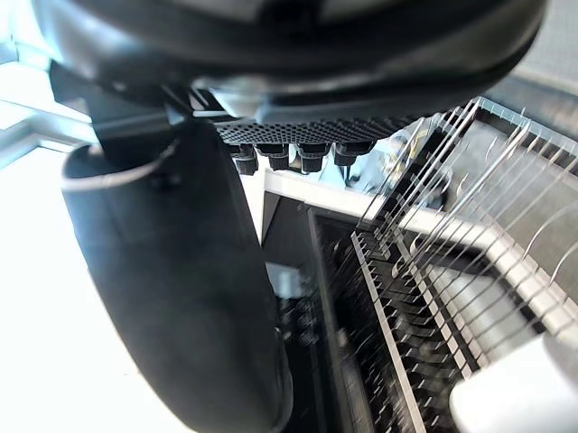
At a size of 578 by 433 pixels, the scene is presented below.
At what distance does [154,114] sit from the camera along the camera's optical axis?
0.052m

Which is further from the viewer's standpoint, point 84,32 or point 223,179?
point 223,179

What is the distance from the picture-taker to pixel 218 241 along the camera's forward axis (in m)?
0.060

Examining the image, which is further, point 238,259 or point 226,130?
point 226,130

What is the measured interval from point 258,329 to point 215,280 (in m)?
0.019

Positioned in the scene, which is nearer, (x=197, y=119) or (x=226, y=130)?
(x=197, y=119)

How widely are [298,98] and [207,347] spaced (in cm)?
5.8

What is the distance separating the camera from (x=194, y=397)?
66 mm

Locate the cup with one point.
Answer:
[517,395]

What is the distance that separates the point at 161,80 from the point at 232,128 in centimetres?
3.5

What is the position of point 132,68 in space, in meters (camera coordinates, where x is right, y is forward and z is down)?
(-0.026, 0.045, -0.025)

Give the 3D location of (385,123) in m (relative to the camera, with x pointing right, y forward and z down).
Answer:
(0.026, 0.075, -0.027)

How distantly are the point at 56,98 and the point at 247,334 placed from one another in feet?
0.204

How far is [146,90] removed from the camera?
0.049 metres

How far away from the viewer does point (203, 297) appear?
2.38 inches

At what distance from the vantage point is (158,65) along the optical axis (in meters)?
0.045

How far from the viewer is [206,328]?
0.062m

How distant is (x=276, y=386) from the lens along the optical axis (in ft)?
0.256
